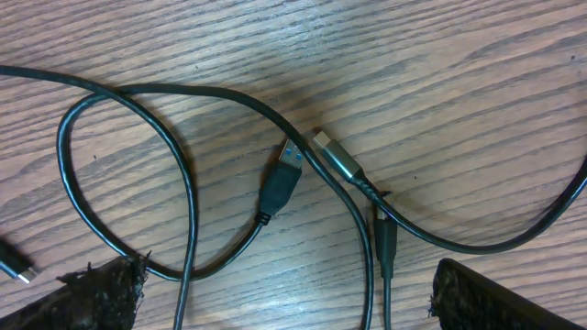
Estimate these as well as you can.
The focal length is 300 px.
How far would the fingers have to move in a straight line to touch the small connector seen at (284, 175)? Roughly 6.5 cm
